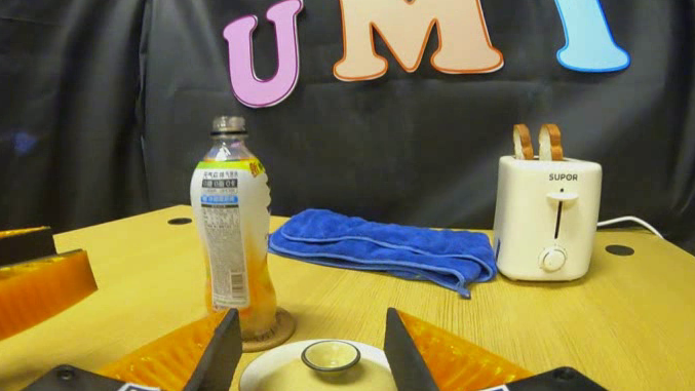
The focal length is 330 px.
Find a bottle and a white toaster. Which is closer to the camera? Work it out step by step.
Bottle: pixel (231, 237), depth ≈ 23.0 cm
White toaster: pixel (546, 216), depth ≈ 31.8 cm
Depths: 23.0 < 31.8
Closer: bottle
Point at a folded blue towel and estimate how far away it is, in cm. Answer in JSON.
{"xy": [384, 247], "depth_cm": 44.5}
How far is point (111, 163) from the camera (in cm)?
106.3
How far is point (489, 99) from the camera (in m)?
0.628
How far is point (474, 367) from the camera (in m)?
0.085
